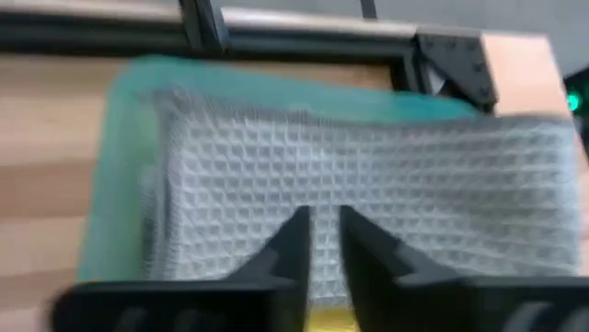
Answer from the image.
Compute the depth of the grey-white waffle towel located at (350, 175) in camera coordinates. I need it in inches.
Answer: 6.4 in
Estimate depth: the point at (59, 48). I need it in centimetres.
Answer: 17.7 cm
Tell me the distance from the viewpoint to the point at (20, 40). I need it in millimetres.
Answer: 168 mm
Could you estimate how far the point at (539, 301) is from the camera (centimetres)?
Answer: 3.5 cm
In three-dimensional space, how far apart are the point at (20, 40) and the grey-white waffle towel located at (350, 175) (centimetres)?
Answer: 20.1 cm
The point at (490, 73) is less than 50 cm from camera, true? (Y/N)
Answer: Y
